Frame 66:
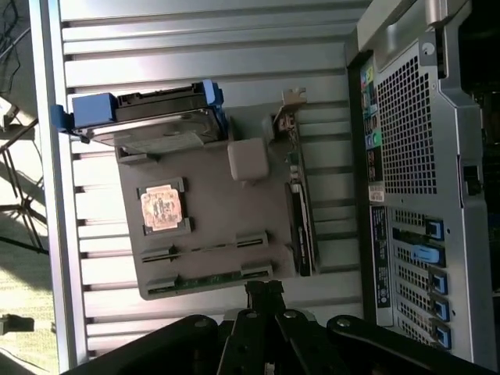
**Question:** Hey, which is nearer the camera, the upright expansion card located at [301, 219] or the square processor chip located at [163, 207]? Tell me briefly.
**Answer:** The upright expansion card, it seems.

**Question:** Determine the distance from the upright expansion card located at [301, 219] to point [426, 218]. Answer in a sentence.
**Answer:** It's about 10.3 cm.

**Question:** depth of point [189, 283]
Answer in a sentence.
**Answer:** I'd estimate 36.2 cm.

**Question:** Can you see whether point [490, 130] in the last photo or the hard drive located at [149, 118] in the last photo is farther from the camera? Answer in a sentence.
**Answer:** I'd go with point [490, 130] in the last photo.

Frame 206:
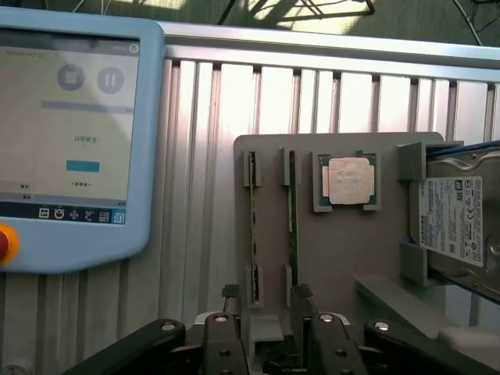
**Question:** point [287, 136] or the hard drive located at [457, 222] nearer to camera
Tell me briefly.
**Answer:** Should be the hard drive located at [457, 222].

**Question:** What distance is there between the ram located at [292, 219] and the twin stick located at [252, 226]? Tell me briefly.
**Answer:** Roughly 3.7 cm in a straight line.

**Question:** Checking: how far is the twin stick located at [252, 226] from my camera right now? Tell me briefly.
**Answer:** Around 28.3 cm.

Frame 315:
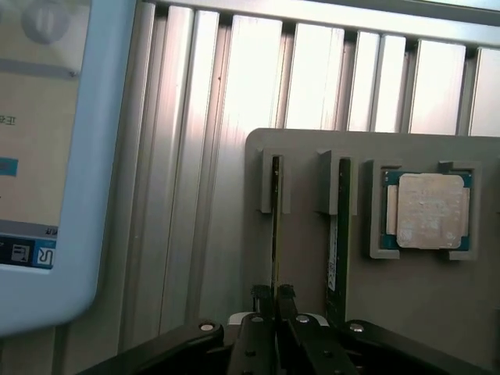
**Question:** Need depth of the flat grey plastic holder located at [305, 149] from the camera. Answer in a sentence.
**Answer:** I'd estimate 18.8 cm.

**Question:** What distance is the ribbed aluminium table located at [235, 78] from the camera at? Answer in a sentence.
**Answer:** It's 19.2 cm away.

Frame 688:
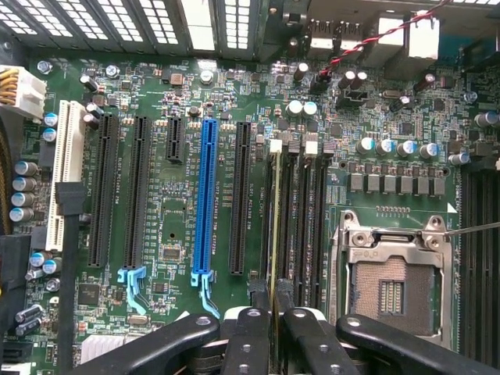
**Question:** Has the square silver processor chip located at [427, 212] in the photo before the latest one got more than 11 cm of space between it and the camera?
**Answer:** Yes

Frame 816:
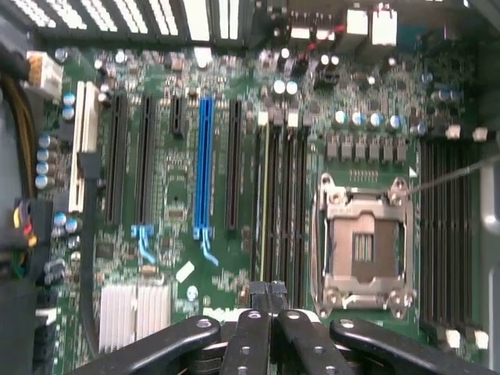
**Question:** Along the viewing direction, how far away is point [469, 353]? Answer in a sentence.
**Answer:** The camera is 22.4 cm from point [469, 353].

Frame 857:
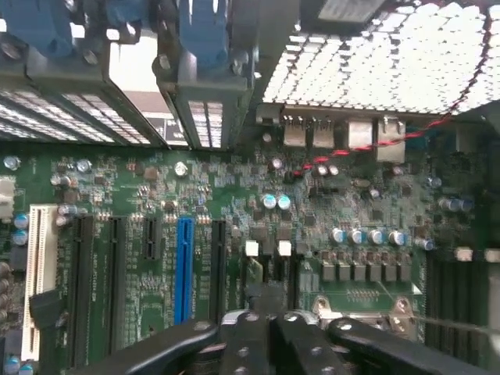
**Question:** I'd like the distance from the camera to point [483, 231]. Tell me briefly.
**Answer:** Roughly 21.3 cm.

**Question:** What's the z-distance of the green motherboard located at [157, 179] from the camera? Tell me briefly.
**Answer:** 19.3 cm from the camera.

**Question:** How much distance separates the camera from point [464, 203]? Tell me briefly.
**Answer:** About 20.4 cm from the camera.

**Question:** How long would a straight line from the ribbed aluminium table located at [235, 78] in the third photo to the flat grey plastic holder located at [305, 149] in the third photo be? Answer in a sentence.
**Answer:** They're about 6.2 cm apart.

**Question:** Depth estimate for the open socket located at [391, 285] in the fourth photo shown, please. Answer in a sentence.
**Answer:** It's roughly 18.7 cm from the lens.

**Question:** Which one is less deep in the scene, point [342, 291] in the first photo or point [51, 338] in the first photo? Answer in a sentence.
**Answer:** Point [342, 291] in the first photo is closest.

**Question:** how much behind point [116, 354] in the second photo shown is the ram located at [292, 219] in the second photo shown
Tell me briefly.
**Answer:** by 20.2 cm

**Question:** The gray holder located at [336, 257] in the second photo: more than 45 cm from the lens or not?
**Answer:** No

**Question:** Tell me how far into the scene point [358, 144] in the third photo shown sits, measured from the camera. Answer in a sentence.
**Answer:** The depth is 18.9 cm.

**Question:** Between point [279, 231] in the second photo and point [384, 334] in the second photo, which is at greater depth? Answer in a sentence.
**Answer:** Point [279, 231] in the second photo is deeper.

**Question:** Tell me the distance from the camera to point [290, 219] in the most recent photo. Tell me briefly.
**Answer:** 20.0 cm, roughly.

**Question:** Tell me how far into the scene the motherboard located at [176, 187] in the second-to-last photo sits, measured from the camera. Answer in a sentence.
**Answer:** The depth is 21.8 cm.

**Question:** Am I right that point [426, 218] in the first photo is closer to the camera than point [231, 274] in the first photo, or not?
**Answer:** Yes

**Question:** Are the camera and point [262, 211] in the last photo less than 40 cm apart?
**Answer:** Yes

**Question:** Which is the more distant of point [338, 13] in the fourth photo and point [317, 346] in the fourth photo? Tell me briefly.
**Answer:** Probably point [338, 13] in the fourth photo.

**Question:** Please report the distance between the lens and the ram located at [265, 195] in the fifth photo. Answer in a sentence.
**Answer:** I'd say 21.9 cm.

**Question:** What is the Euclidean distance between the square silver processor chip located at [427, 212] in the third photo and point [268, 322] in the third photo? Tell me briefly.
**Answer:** Best guess: 12.4 cm.

